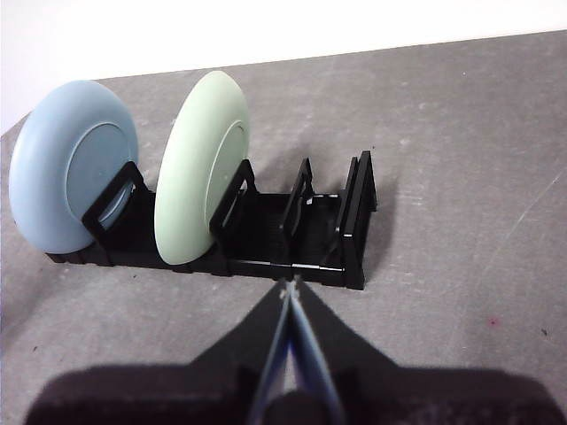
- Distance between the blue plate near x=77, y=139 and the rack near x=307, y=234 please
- about 25.9 centimetres
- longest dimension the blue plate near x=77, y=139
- about 18.3 centimetres
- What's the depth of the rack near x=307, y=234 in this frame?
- about 44.7 centimetres
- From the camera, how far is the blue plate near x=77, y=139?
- about 40.8 centimetres
